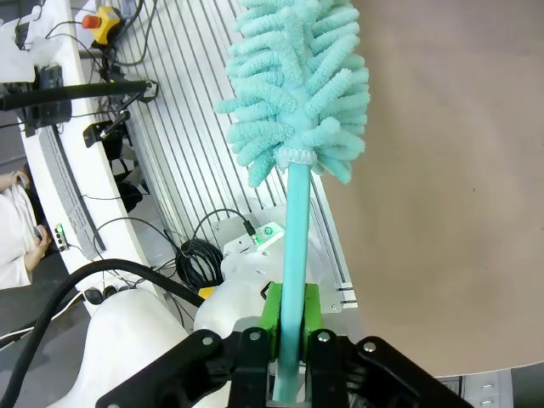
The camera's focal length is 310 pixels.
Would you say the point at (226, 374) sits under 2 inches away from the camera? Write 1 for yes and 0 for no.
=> 0
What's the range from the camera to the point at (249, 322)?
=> 5 inches
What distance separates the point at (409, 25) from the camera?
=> 10 inches
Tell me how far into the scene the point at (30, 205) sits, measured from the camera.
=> 45 inches
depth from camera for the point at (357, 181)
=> 14 inches
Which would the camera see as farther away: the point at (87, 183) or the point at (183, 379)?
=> the point at (87, 183)
